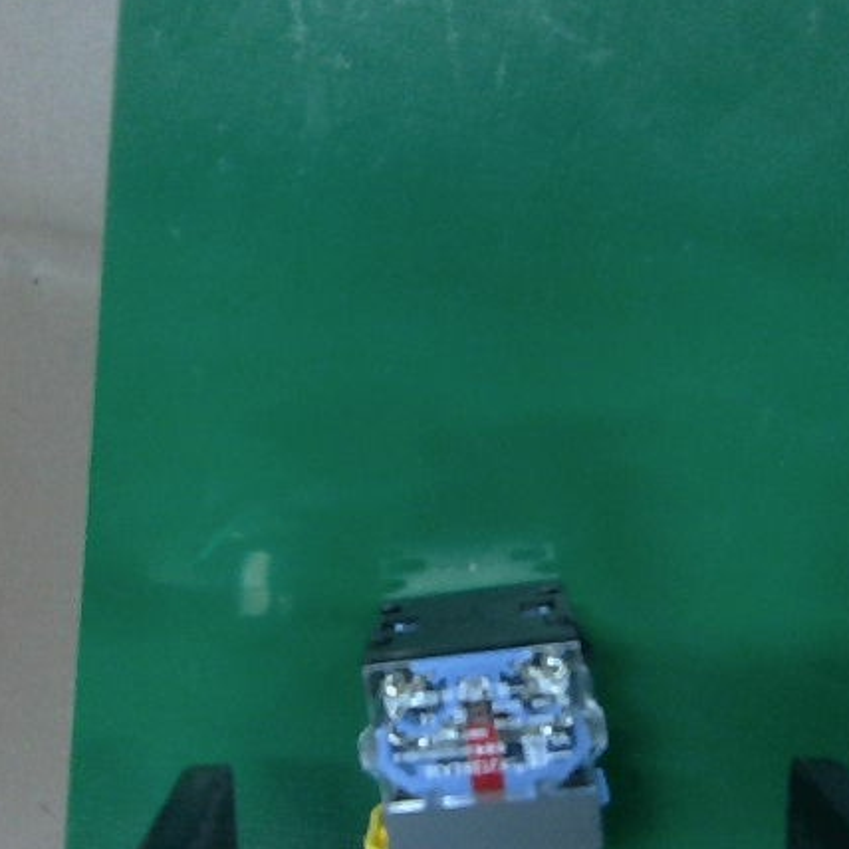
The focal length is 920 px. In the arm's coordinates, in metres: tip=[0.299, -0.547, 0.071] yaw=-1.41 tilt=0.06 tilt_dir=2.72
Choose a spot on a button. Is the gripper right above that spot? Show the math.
Button: pixel (479, 730)
Where the gripper would land: (508, 790)
Gap right in the picture ~ -0.005 m
Gap up in the picture ~ 0.018 m
Picture right, in the arm's axes = (cos(yaw), sin(yaw)) = (cos(-1.41), sin(-1.41)) = (0.160, -0.987)
Picture up, in the arm's axes = (-sin(yaw), cos(yaw)) = (0.987, 0.160)
Move = gap right * picture right + gap up * picture up = -0.005 * (0.160, -0.987) + 0.018 * (0.987, 0.160) = (0.017, 0.008) m
Goal = tip + move = (0.299, -0.547) + (0.017, 0.008) = (0.316, -0.539) m
Length of the move = sqrt(0.017**2 + 0.008**2) = 0.019 m
Lined up (within 0.02 m)? 0.019 < 0.02, so yes
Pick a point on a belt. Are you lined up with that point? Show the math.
Belt: pixel (594, 274)
Where the gripper would land: (508, 790)
Gap right in the picture ~ 0.014 m
Gap up in the picture ~ 0.088 m
Picture right, in the arm's axes = (cos(yaw), sin(yaw)) = (cos(-1.41), sin(-1.41)) = (0.160, -0.987)
Picture up, in the arm's axes = (-sin(yaw), cos(yaw)) = (0.987, 0.160)
Move = gap right * picture right + gap up * picture up = 0.014 * (0.160, -0.987) + 0.088 * (0.987, 0.160) = (0.089, 0.000) m
Goal = tip + move = (0.299, -0.547) + (0.089, 0.000) = (0.388, -0.547) m
Length of the move = sqrt(0.089**2 + 0.000**2) = 0.089 m
Lined up (within 0.02 m)? 0.089 >= 0.02, so no
